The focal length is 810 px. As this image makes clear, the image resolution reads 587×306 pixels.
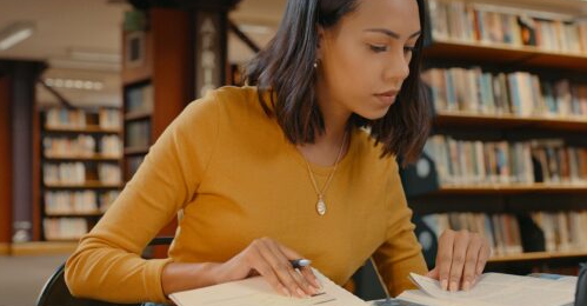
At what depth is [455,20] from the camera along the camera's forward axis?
475 cm

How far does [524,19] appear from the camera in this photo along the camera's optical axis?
16.6ft

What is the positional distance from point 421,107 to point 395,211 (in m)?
0.24

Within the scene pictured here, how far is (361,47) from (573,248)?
13.6ft

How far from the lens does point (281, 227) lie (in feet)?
5.11

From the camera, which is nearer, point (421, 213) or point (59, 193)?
point (421, 213)

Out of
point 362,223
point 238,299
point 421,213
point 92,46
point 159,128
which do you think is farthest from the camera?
point 92,46

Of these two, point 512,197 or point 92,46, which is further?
point 92,46

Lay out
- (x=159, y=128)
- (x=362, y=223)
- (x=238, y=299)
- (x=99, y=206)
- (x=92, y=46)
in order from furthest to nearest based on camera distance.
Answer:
(x=99, y=206)
(x=92, y=46)
(x=159, y=128)
(x=362, y=223)
(x=238, y=299)

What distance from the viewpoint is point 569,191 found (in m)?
5.48

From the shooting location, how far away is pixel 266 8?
7.57 metres

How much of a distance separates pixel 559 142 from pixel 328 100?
399 cm

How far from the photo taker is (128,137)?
294 inches

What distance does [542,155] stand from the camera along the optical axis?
513 centimetres

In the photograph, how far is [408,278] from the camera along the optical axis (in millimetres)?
1682

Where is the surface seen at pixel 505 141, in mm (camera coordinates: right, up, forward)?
(1306, 68, 5075)

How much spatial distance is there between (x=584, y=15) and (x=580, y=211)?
10.5 ft

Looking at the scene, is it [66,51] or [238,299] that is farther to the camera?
[66,51]

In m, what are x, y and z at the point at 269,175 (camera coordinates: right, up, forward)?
(-0.05, -0.04, 1.58)

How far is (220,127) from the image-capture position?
1.58 meters

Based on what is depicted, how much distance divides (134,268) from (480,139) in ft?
13.0

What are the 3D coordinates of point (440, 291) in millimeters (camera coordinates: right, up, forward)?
(228, -215, 1267)

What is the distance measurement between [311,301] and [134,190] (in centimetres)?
52
